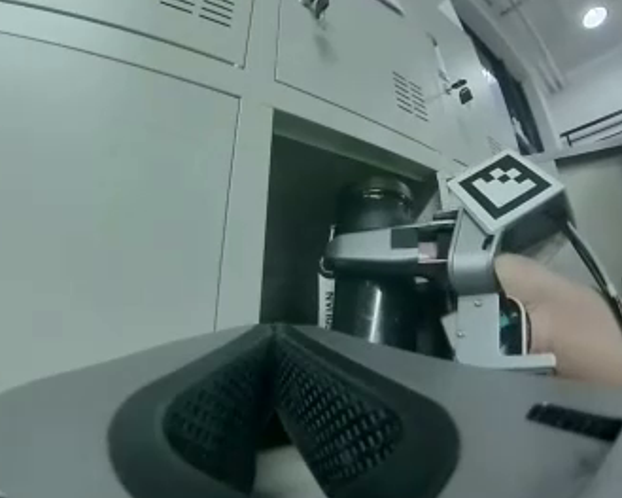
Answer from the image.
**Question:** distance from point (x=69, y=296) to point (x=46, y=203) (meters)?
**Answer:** Looks like 0.055 m.

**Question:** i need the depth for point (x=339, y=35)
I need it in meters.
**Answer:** Close to 0.285 m.

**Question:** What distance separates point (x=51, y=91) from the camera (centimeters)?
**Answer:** Roughly 11.9 cm from the viewpoint.

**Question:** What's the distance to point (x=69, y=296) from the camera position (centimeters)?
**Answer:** Around 12.9 cm.

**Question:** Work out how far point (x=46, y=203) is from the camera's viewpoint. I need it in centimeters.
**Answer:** The depth is 12.1 cm.

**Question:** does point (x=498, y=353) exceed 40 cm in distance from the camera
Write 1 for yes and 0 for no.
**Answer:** 0

